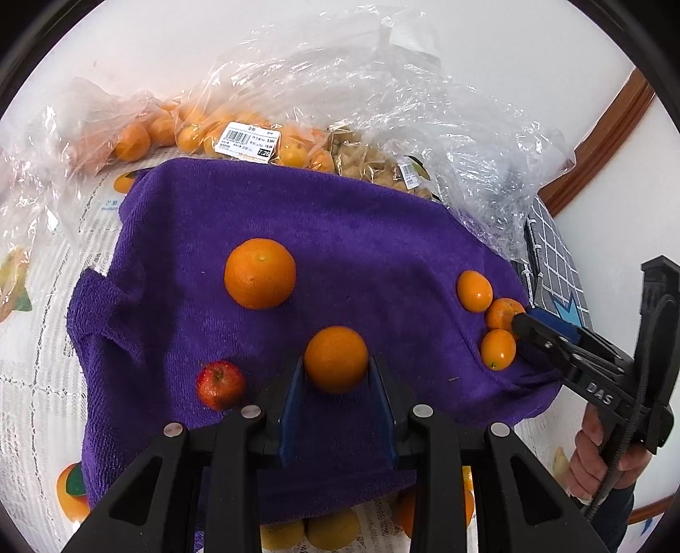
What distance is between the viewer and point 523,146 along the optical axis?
0.536 ft

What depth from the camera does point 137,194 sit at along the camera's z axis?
0.433 ft

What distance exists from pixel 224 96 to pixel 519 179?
0.339m

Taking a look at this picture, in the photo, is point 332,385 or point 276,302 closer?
point 332,385

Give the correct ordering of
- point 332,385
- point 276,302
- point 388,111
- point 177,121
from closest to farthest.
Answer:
point 332,385 → point 276,302 → point 177,121 → point 388,111

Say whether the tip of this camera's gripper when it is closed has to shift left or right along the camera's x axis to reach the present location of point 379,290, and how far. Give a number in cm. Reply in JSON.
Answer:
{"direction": "right", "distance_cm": 3.2}

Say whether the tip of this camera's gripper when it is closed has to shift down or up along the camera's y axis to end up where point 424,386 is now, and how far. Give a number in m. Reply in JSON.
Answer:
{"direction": "down", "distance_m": 0.025}

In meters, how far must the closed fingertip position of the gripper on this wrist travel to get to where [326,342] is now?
0.020

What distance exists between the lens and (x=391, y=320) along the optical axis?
0.582ft

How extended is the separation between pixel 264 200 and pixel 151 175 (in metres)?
0.089

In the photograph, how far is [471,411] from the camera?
160 millimetres

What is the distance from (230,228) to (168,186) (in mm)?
56

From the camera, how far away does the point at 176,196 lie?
0.480 feet

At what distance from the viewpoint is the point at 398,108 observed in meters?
0.234

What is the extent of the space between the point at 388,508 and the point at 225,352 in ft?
0.420

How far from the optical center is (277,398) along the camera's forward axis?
0.275 ft

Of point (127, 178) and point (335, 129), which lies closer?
point (127, 178)

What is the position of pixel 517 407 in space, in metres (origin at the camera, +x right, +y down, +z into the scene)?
(0.134, 0.082, 0.145)

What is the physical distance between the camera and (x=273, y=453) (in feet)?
0.210

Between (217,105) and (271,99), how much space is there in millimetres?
57

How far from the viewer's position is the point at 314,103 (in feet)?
0.746

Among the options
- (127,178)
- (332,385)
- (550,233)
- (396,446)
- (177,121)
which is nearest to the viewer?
(396,446)

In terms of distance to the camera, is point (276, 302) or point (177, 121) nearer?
point (276, 302)

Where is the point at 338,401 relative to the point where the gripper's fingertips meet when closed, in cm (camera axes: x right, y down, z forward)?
(0.2, 2.3, 0.3)

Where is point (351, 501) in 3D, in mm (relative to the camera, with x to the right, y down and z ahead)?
(6, 82, 81)

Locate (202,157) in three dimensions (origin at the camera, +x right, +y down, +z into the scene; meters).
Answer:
(-0.130, -0.136, 0.206)

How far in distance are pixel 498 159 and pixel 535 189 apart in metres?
0.058
